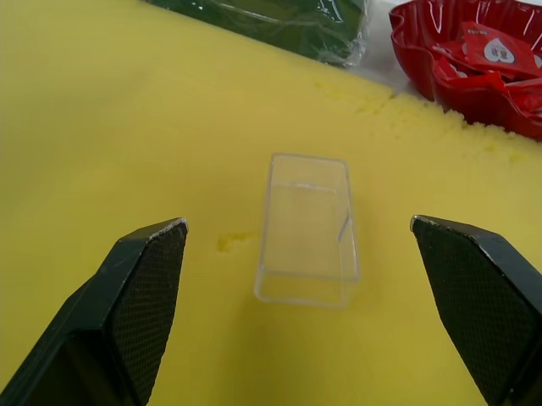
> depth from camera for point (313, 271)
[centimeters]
14.1 centimeters or so.
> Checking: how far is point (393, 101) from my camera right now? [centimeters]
It's about 24.9 centimeters away.
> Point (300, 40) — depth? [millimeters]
It's about 297 millimeters away.
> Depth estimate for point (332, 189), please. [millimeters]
173 millimeters, roughly.
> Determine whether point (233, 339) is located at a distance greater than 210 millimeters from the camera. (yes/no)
no
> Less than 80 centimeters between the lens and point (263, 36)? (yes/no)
yes
